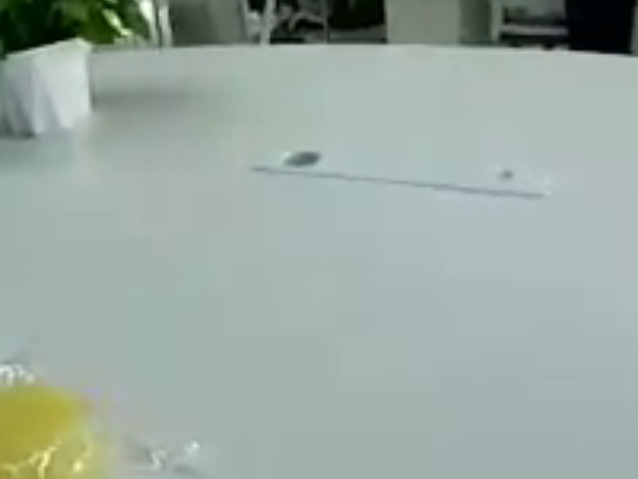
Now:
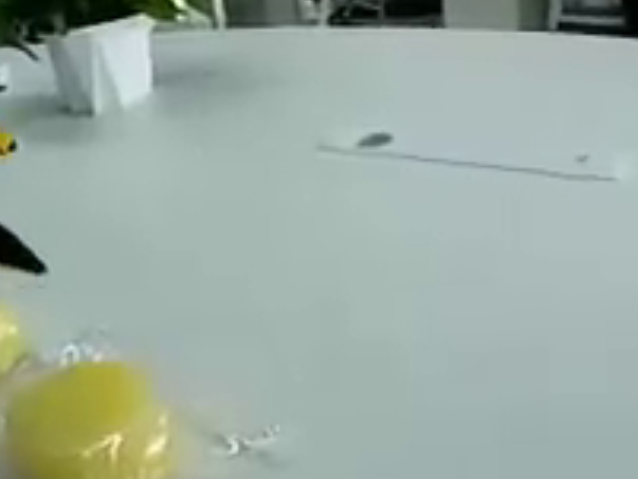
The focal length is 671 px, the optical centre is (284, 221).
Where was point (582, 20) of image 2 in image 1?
[525, 31]
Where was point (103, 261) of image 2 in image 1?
[41, 279]
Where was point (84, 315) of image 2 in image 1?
[21, 335]
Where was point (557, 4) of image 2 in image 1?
[499, 15]
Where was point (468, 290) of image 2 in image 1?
[391, 304]
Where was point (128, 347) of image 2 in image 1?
[63, 365]
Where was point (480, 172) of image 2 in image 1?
[409, 188]
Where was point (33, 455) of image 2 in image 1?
out of view
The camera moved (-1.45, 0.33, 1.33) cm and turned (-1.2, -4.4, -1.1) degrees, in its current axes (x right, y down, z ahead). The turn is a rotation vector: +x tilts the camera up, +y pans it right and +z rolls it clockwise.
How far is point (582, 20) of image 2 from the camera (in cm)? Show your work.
Match in image 1: (525, 31)
Lens distortion: too large to triangulate
Estimated depth ≈ 286.0 cm
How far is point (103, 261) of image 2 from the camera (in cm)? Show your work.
Match in image 1: (41, 279)
Lens distortion: too large to triangulate
Estimated depth ≈ 50.7 cm
